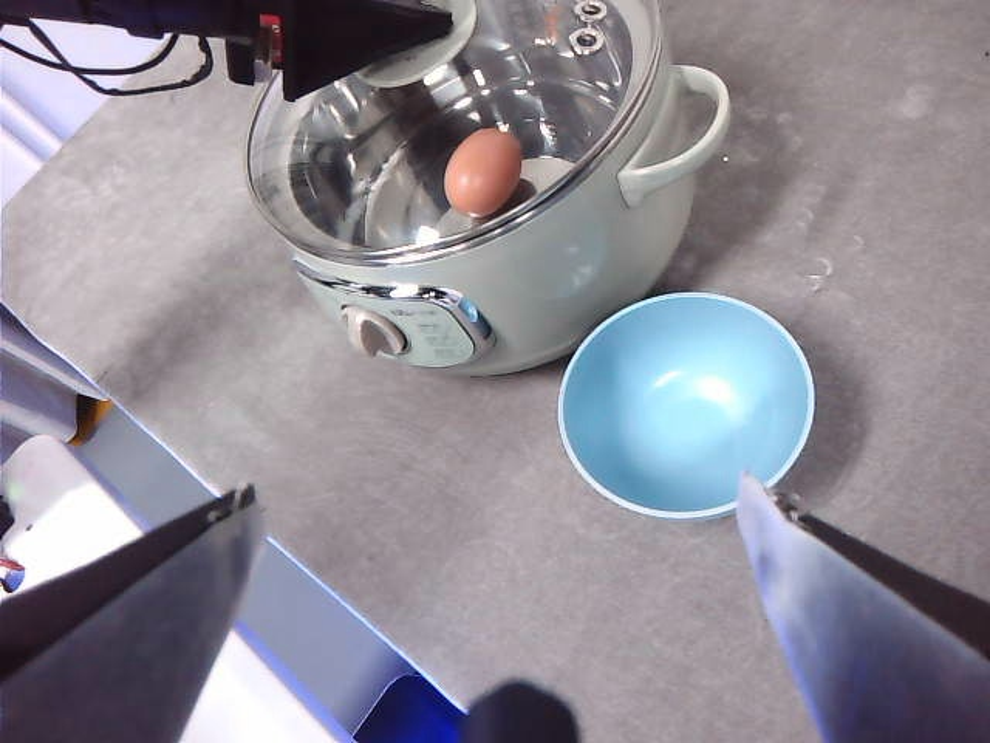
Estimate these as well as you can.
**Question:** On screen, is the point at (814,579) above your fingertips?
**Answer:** no

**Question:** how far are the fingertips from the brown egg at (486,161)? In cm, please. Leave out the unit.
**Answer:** 31.9

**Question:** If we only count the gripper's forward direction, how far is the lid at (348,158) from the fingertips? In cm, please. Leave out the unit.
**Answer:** 36.3

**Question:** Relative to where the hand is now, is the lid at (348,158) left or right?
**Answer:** left

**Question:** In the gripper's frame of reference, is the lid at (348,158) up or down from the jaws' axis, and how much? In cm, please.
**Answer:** up by 3.5

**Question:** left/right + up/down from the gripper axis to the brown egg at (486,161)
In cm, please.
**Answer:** left by 1.2 / up by 3.7

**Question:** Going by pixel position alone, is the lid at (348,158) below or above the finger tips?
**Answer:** above

